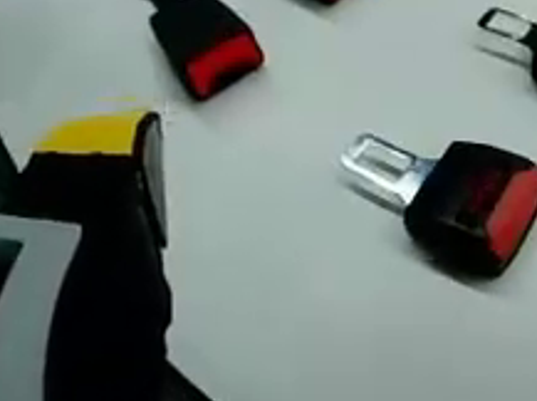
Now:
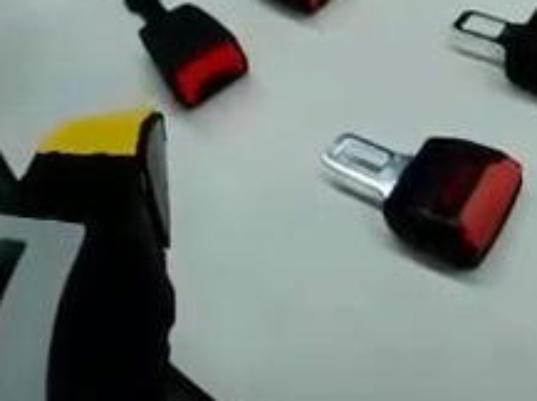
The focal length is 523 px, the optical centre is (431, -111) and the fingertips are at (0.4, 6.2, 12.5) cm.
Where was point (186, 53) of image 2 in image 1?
[199, 43]
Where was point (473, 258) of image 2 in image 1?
[496, 269]
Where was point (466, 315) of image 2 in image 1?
[481, 324]
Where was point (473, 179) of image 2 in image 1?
[500, 188]
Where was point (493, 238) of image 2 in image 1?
[517, 249]
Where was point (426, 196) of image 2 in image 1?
[451, 205]
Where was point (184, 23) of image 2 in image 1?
[197, 11]
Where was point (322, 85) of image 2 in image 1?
[340, 81]
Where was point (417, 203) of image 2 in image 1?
[440, 212]
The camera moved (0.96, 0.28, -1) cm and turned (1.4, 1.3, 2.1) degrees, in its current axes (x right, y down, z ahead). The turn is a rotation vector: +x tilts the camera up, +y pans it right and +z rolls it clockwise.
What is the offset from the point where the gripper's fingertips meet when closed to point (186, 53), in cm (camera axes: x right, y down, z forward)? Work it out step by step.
In image 1: (199, 43)
Lens distortion: too large to triangulate
Depth by eye ≈ 26.6 cm
Right of the camera ≈ -14.1 cm
Down from the camera ≈ 9.4 cm
From the fingertips = (right, down, depth) - fingertips = (-14.1, 9.4, 26.6) - (0.4, 6.2, 12.5) = (-14.5, 3.2, 14.1) cm
If I closed now, would that point be between the fingertips? no
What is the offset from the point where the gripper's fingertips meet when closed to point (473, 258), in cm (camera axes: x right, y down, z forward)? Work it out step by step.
In image 1: (496, 269)
Lens distortion: too large to triangulate
Depth by eye ≈ 17.1 cm
Right of the camera ≈ 1.7 cm
Down from the camera ≈ 14.8 cm
From the fingertips = (right, down, depth) - fingertips = (1.7, 14.8, 17.1) - (0.4, 6.2, 12.5) = (1.3, 8.6, 4.6) cm
If I closed now, would that point be between the fingertips? no
